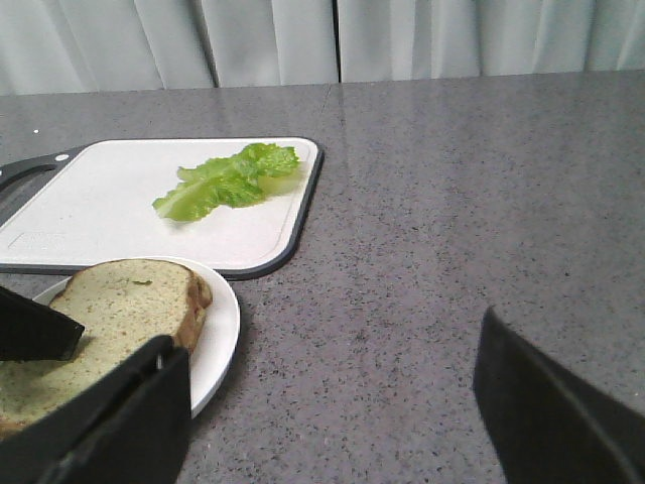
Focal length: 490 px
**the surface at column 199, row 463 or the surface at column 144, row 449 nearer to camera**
The surface at column 144, row 449.

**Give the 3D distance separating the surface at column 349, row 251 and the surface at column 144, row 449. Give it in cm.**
34.4 cm.

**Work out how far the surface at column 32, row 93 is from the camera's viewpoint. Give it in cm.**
83.9 cm.

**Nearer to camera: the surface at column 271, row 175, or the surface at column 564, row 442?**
The surface at column 564, row 442.

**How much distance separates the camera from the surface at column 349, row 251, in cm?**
43.1 cm.

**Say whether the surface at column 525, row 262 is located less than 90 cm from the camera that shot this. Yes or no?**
Yes.

